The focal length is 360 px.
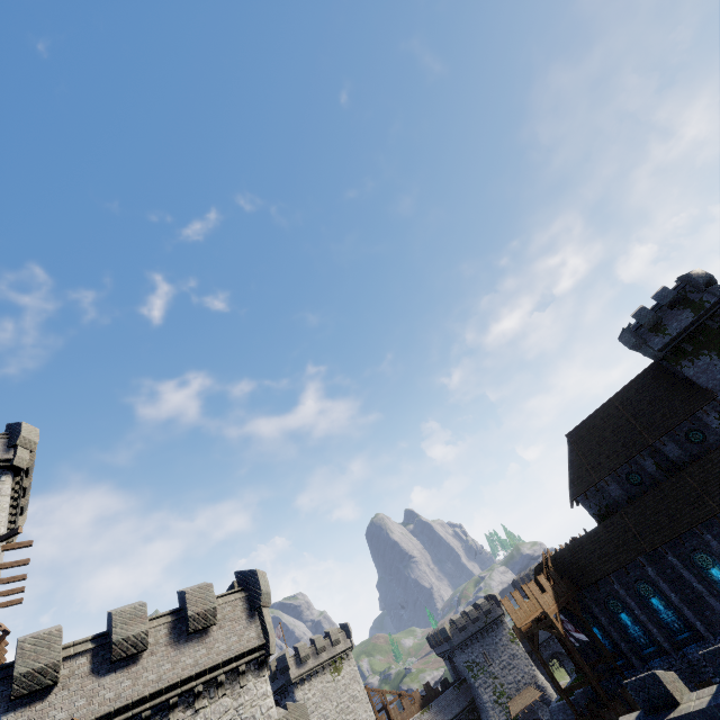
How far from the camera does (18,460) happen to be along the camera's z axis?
76.8 ft

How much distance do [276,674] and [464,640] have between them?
28649 mm

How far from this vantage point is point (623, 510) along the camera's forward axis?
31.9 m

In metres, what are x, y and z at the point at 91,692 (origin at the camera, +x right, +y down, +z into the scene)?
(-10.52, 13.03, 14.11)

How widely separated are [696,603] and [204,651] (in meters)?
34.3

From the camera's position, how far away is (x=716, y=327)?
29656mm

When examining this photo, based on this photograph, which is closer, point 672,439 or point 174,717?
point 174,717

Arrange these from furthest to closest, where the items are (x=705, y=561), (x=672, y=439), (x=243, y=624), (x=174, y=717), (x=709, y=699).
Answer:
1. (x=672, y=439)
2. (x=705, y=561)
3. (x=243, y=624)
4. (x=174, y=717)
5. (x=709, y=699)

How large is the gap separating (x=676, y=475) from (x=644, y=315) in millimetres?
13832

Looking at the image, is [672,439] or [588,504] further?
[588,504]

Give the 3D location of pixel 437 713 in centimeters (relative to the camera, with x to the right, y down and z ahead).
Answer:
(1076, 4939, 5025)

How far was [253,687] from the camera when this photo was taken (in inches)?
670

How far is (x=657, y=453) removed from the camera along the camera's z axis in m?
31.8

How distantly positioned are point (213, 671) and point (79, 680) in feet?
17.0

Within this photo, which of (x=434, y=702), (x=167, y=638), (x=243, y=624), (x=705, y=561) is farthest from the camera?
(x=434, y=702)

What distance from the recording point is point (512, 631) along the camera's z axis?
57.2 metres

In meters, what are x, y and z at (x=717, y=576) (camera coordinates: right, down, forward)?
(26.09, 15.82, 26.30)

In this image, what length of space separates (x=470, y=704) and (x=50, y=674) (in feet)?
200

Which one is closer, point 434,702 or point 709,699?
point 709,699

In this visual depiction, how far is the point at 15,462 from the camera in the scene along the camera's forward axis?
2319 centimetres

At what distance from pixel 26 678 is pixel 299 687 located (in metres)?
42.7

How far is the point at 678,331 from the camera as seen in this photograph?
31047 millimetres

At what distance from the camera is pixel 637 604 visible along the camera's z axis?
29297 mm
